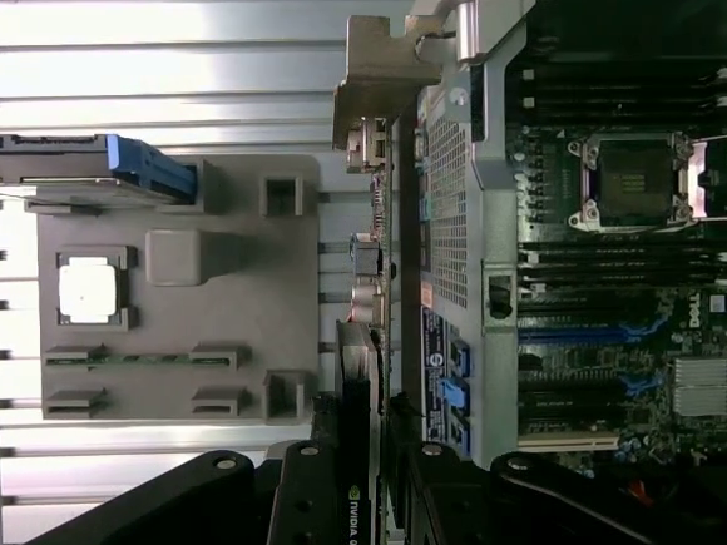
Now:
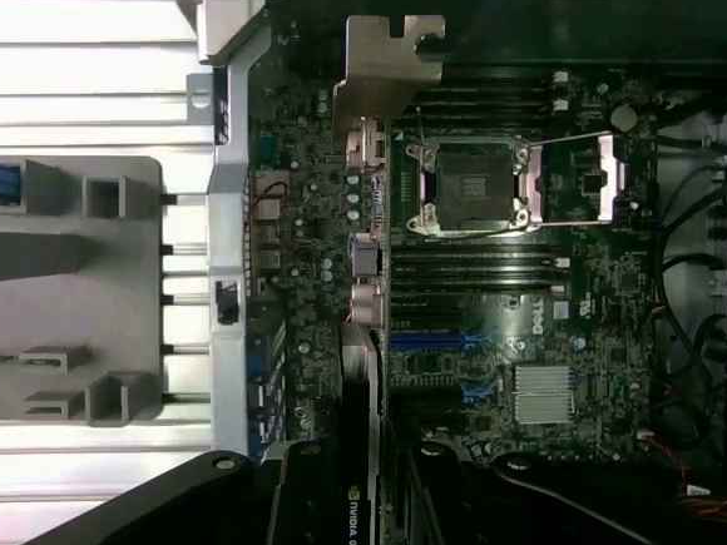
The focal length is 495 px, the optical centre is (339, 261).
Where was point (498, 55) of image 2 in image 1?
[663, 53]
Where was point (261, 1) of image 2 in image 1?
[532, 0]
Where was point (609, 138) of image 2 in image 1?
out of view
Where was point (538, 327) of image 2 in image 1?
[695, 320]
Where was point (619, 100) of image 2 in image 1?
out of view
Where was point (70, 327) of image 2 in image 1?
[229, 326]
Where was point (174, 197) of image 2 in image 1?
[328, 195]
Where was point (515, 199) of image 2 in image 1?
[674, 195]
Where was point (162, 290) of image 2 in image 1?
[319, 288]
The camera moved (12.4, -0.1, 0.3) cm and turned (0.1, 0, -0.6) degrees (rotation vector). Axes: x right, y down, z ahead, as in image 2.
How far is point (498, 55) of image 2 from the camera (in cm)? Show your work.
Match in image 1: (663, 53)
Lens distortion: small
Without the rotation = (663, 53) rotated by (-0.1, 0, 0.6) degrees = (665, 57)
Disparity in x = 665 − 498 = 167 px
Pixels from centre = 665 − 339 = 326 px
Depth = (focal length × move right − pixels from centre × move ahead) / disparity = (495 × 12.4 − 326 × 0.3) / 167 = (6138 − 97.8) / 167 = 6040.2 / 167 = 36.2 cm
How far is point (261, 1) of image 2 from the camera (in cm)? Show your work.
Match in image 1: (532, 0)
Lens distortion: small
Without the rotation = (532, 0) rotated by (-0.1, 0, 0.6) degrees = (535, 3)
Disparity in x = 535 − 261 = 274 px
Pixels from centre = 535 − 339 = 196 px
Depth = (focal length × move right − pixels from centre × move ahead) / disparity = (495 × 12.4 − 196 × 0.3) / 274 = (6138 − 58.8) / 274 = 6079.2 / 274 = 22.2 cm
